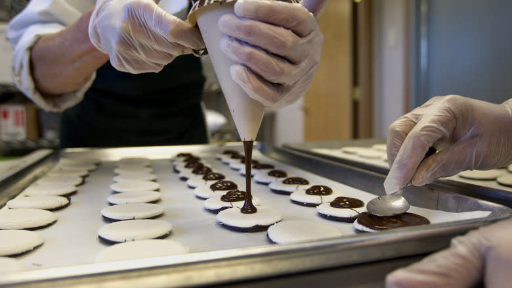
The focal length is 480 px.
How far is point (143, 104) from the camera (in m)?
0.89
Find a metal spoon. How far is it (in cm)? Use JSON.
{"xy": [388, 204], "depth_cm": 42.9}
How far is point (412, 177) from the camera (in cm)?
46.3
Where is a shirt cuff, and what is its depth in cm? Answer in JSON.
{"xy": [26, 73], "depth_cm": 71.6}
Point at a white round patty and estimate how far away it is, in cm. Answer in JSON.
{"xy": [140, 250], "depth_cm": 36.5}
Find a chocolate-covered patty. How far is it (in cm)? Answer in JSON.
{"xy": [391, 221], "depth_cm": 41.0}
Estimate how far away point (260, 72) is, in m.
0.41
